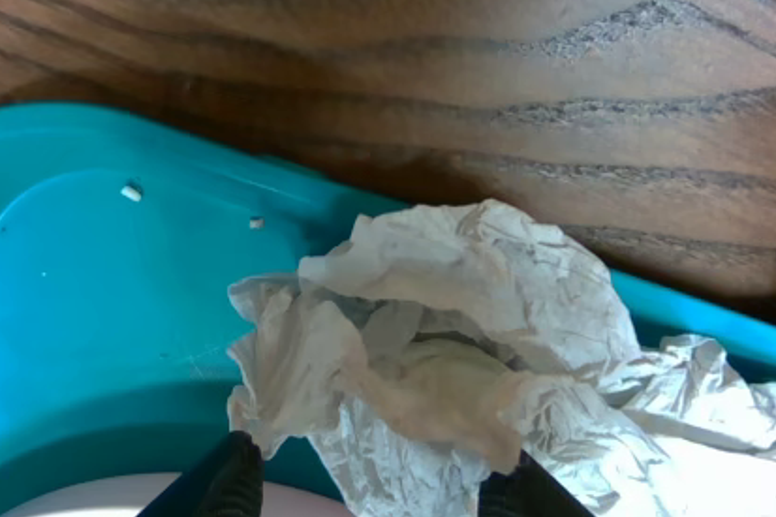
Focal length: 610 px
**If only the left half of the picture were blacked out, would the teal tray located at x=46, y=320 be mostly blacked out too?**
Yes.

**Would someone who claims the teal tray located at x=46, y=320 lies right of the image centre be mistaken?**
Yes.

